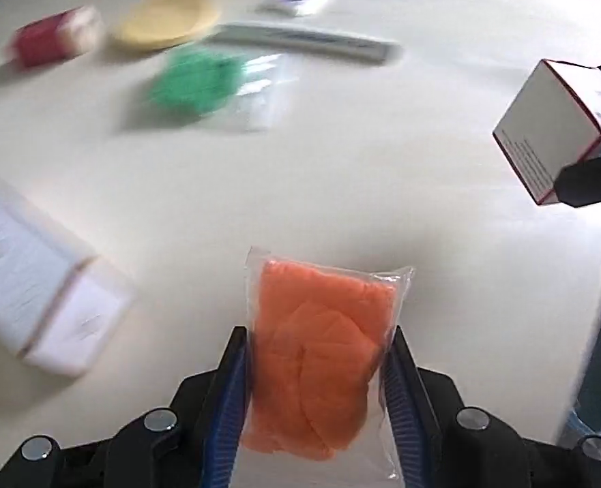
- Of the two, the red box at pixel x=55, y=36 and the white counter at pixel x=384, y=199, which is closest to the camera?
(1) the red box (2) the white counter
- 2
- Which of these two is further from the camera: the yellow dish at pixel x=168, y=16, the long white carton at pixel x=21, y=267?
(1) the long white carton (2) the yellow dish
- 2
- Work out how far the long white carton at pixel x=21, y=267 is from the green packet at pixel x=206, y=80.
(1) 0.085 m (2) 0.260 m (3) 0.149 m (4) 0.453 m
- 3
- From where this photo was taken, how far away is the point at x=329, y=128?
(1) 0.226 m (2) 0.023 m (3) 0.105 m (4) 0.049 m
- 1
- Please report the distance between the lens and the green packet at pixel x=206, y=80.
(1) 0.231 m (2) 0.130 m
- 1
- Does the grey strip at pixel x=308, y=41 lie beyond 0.6 m of the camera?
(1) Yes (2) No
- 2
